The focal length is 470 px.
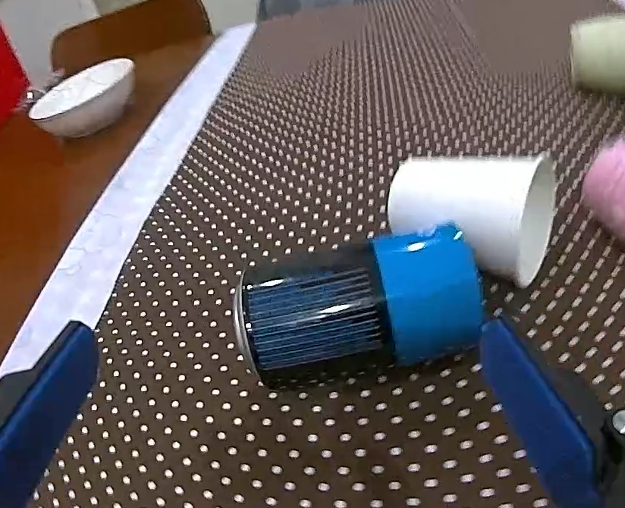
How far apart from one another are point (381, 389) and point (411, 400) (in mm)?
17

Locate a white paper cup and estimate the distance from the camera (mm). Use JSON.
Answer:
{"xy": [474, 210], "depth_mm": 233}

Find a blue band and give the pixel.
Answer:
(433, 298)

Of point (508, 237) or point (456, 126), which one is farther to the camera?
point (456, 126)

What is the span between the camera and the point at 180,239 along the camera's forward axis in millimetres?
359

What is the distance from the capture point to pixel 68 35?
0.937 m

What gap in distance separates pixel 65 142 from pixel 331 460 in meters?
0.565

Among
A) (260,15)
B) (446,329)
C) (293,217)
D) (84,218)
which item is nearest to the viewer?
(446,329)

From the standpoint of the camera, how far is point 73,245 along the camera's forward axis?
0.384 meters

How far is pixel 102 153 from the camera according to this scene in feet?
1.690

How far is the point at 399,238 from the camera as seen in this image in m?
0.219

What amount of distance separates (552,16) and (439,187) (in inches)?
18.75

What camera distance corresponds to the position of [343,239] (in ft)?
1.045

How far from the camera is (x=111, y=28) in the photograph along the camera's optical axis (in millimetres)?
913

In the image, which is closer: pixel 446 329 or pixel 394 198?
pixel 446 329

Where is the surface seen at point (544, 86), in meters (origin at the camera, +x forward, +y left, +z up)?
(0.400, -0.234, 0.158)

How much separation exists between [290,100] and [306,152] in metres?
0.110

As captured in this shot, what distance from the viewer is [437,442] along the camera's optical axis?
204 millimetres

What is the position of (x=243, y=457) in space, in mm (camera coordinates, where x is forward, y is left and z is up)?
(221, 34, -105)
